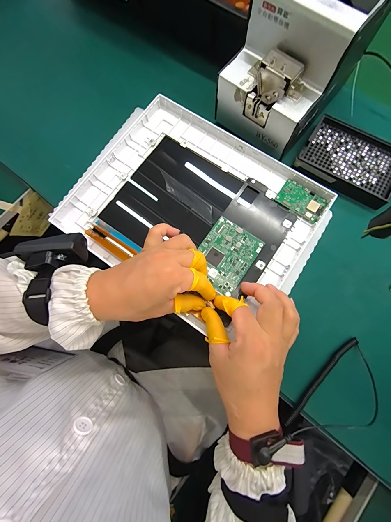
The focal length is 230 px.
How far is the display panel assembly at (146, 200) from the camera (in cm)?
32.7
